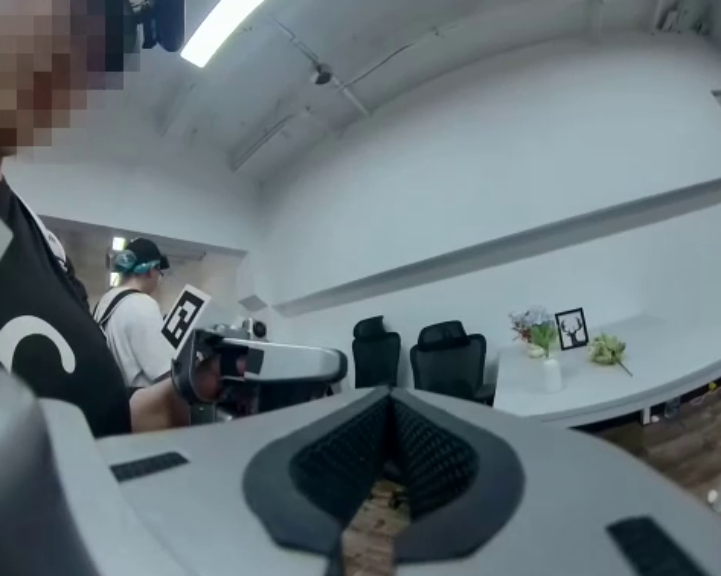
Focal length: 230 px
If I'm looking through this camera, how far away is the spot at (299, 171)? Give it in m. Just the number.
=> 2.4
How much farther off is the spot at (406, 249) than the spot at (517, 296)? Give it in m. Just the number.
=> 0.3
How far is the spot at (299, 171) to the spot at (205, 154)? Give it in m. Just the number.
=> 1.1
How far is the spot at (580, 134) from me, looking through this camera? Give it in m. Just the number.
=> 0.9
